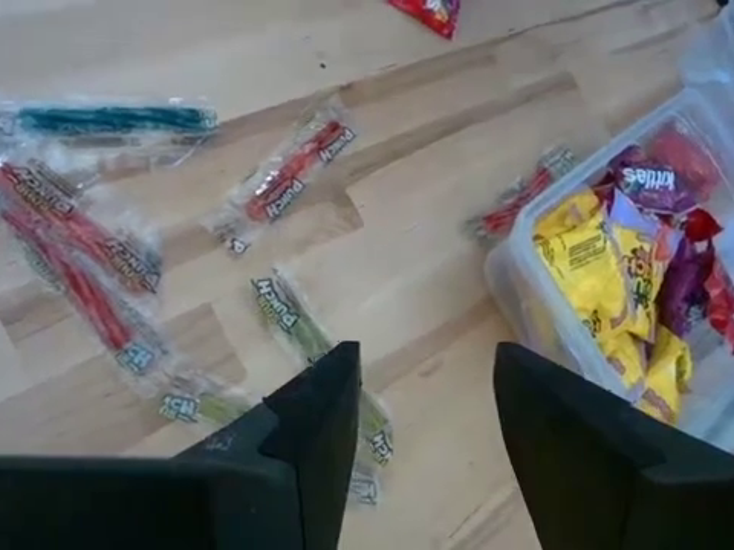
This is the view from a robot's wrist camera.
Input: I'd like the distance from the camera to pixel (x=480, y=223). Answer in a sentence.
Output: In camera coordinates, pixel (x=480, y=223) has a depth of 33.4 cm.
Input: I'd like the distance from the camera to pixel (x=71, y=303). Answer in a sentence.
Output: In camera coordinates, pixel (x=71, y=303) has a depth of 22.6 cm.
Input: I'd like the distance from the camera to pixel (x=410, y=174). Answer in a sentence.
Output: In camera coordinates, pixel (x=410, y=174) has a depth of 32.1 cm.
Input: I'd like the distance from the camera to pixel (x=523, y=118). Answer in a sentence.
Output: In camera coordinates, pixel (x=523, y=118) has a depth of 37.6 cm.
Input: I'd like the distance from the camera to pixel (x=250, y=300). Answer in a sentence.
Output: In camera coordinates, pixel (x=250, y=300) has a depth of 26.0 cm.
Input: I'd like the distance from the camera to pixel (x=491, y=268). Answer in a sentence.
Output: In camera coordinates, pixel (x=491, y=268) has a depth of 32.6 cm.
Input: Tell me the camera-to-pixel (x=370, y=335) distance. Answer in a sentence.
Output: Pixel (x=370, y=335) sits 28.2 cm from the camera.
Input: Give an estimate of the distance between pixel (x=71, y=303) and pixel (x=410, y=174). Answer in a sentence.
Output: From pixel (x=71, y=303) to pixel (x=410, y=174) it is 20.5 cm.
